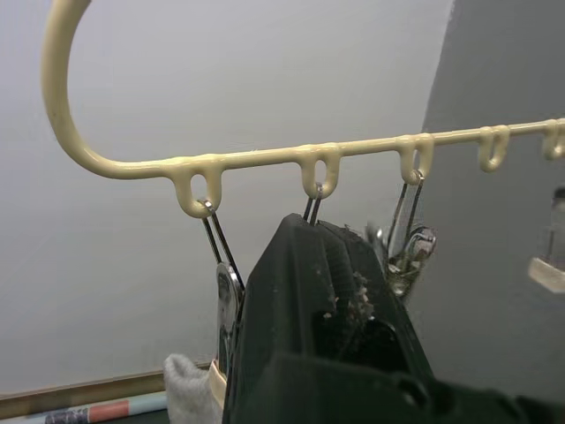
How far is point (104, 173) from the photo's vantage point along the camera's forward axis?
103 mm

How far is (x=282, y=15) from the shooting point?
562 millimetres

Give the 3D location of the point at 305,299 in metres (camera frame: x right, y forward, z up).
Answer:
(0.004, 0.064, -0.016)

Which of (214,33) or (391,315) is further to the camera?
(214,33)

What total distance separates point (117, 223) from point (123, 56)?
27.2 cm

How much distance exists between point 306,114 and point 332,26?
155mm

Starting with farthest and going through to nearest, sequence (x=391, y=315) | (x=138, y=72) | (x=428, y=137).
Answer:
1. (x=138, y=72)
2. (x=428, y=137)
3. (x=391, y=315)

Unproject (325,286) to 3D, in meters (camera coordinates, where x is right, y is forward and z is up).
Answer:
(0.008, 0.067, -0.015)

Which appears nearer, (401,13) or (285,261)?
(285,261)

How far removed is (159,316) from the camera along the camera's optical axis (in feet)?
2.301

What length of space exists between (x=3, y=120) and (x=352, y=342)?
24.09 inches

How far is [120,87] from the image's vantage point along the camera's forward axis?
52.4 cm

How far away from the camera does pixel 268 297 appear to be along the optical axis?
0.221ft

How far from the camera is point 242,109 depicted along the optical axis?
0.596 meters

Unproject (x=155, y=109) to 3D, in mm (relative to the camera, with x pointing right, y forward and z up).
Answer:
(-203, 552, 162)

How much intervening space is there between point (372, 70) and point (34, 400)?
88.8cm

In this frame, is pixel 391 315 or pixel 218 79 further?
pixel 218 79

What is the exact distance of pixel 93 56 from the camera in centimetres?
49.8

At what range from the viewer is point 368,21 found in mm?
619

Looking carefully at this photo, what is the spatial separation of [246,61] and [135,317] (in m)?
0.527

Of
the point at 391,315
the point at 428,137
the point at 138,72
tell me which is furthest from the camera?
the point at 138,72

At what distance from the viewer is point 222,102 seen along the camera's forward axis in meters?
0.581

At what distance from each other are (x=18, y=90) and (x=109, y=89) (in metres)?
0.119
